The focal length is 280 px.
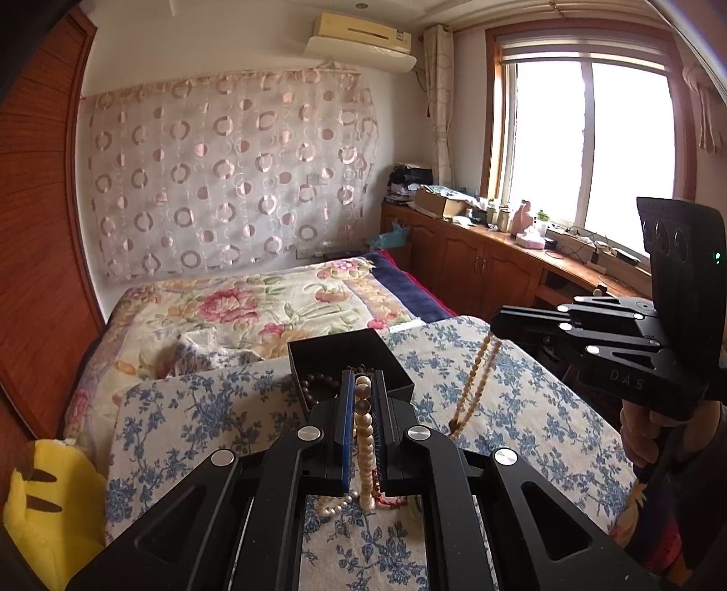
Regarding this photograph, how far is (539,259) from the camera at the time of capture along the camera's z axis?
3.806 feet

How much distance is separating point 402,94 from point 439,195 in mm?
1100

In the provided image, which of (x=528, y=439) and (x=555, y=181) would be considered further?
(x=555, y=181)

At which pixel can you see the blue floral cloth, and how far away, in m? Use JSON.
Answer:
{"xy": [205, 409], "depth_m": 0.316}

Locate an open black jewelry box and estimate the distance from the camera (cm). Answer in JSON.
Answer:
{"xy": [350, 350], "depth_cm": 40.9}

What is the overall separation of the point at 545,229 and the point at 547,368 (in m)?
0.828

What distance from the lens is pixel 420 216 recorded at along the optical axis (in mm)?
1902

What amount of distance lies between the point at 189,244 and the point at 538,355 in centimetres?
244.4

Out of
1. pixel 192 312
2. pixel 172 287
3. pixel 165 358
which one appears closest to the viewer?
pixel 165 358

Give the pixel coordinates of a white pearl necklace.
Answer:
(363,431)

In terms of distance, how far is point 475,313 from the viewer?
1.634m

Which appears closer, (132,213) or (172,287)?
(172,287)

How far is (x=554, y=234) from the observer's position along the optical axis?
4.475 feet

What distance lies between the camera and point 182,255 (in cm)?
172.3

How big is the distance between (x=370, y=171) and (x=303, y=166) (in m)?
0.560

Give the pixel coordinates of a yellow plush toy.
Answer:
(49, 509)

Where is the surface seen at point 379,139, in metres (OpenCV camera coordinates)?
(0.132, -1.395, 1.995)

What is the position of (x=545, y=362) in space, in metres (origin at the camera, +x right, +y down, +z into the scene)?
(1.055, 0.304, 1.355)

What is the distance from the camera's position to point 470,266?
1.594 metres

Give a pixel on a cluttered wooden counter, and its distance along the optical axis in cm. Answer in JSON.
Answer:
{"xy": [499, 237], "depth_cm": 145.8}

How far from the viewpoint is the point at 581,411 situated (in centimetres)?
32.5

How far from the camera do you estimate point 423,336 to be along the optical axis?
49.7 centimetres
